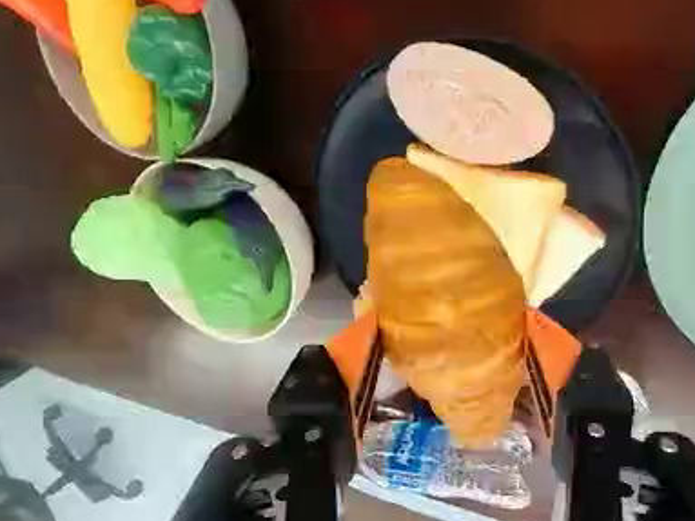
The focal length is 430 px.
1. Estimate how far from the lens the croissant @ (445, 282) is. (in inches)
6.4 in
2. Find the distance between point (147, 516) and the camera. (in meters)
2.668 m
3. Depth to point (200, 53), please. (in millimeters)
321 mm
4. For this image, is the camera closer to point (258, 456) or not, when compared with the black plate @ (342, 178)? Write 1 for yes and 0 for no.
1
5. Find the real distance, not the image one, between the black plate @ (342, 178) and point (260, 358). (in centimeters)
24.7 cm
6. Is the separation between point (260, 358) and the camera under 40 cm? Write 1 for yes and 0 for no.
0
